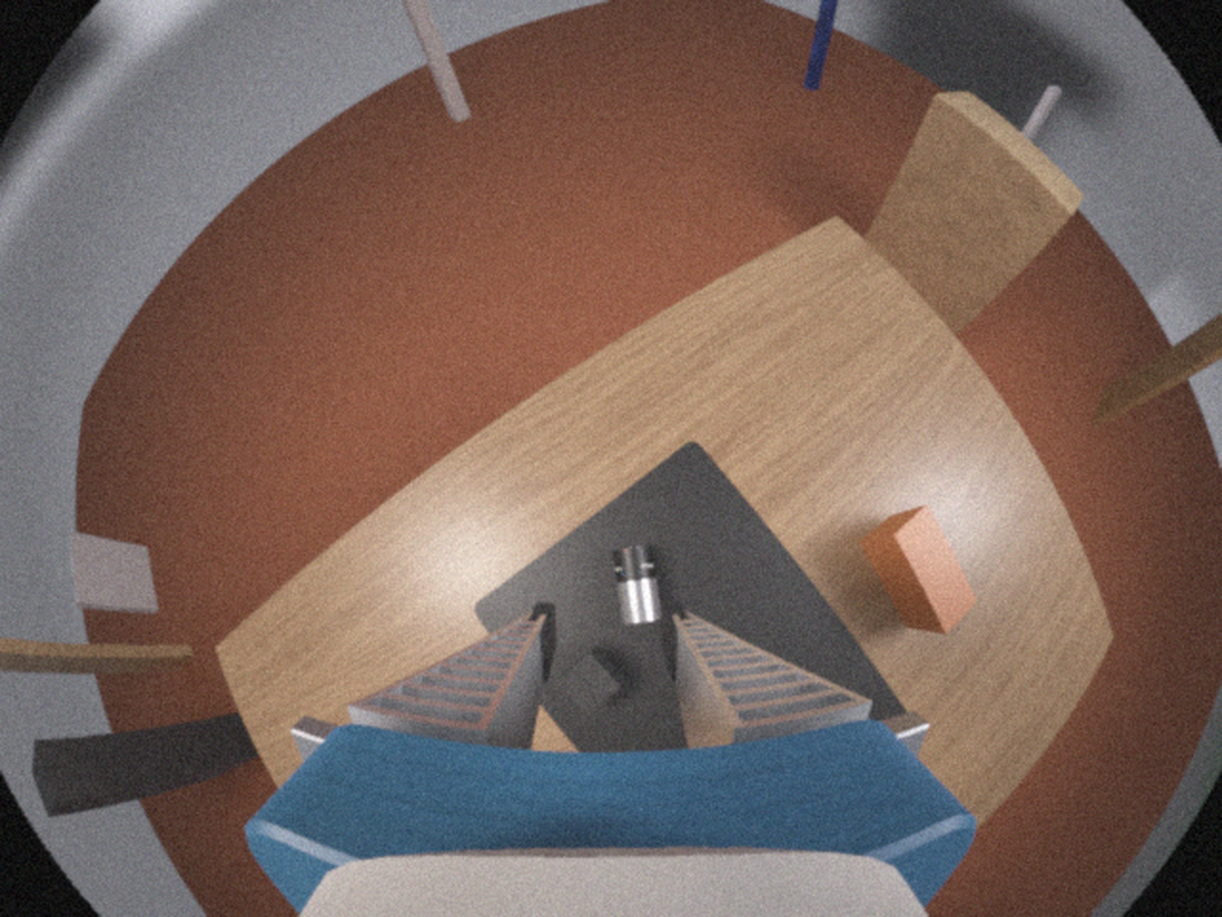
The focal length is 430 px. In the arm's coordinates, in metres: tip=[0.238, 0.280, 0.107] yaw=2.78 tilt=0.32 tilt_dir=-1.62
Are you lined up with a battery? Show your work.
Battery: at (636, 585)
Going straight down, the gripper lands at: (633, 594)
Gap right in the picture ~ 0.003 m
Gap up in the picture ~ 0.007 m
Picture right, in the arm's axes = (cos(yaw), sin(yaw)) = (cos(2.78), sin(2.78)) = (-0.935, 0.354)
Picture up, in the arm's axes = (-sin(yaw), cos(yaw)) = (-0.354, -0.935)
Move = gap right * picture right + gap up * picture up = 0.003 * (-0.935, 0.354) + 0.007 * (-0.354, -0.935) = (-0.005, -0.005) m
Goal = tip + move = (0.238, 0.280) + (-0.005, -0.005) = (0.233, 0.275) m
Length of the move = sqrt((-0.005)**2 + (-0.005)**2) = 0.007 m
Lined up (within 0.02 m)? 0.007 < 0.02, so yes
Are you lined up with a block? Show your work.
Block: at (919, 570)
Going straight down, the gripper lands at: (633, 594)
Gap right in the picture ~ 0.236 m
Gap up in the picture ~ 0.001 m
Picture right, in the arm's axes = (cos(yaw), sin(yaw)) = (cos(2.78), sin(2.78)) = (-0.935, 0.354)
Picture up, in the arm's axes = (-sin(yaw), cos(yaw)) = (-0.354, -0.935)
Move = gap right * picture right + gap up * picture up = 0.236 * (-0.935, 0.354) + 0.001 * (-0.354, -0.935) = (-0.221, 0.083) m
Goal = tip + move = (0.238, 0.280) + (-0.221, 0.083) = (0.017, 0.363) m
Length of the move = sqrt((-0.221)**2 + 0.083**2) = 0.236 m
Lined up (within 0.02 m)? 0.236 >= 0.02, so no
